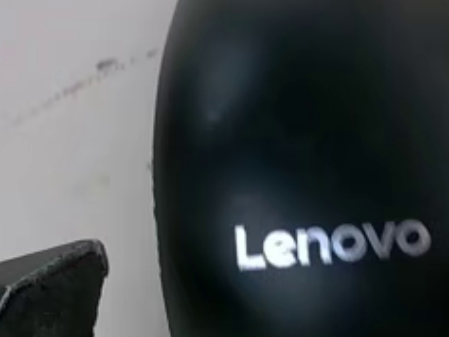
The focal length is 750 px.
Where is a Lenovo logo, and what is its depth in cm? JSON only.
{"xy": [283, 248], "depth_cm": 10.2}
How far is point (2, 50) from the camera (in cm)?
16.1
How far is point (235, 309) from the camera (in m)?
0.103
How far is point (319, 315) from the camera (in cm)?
10.0
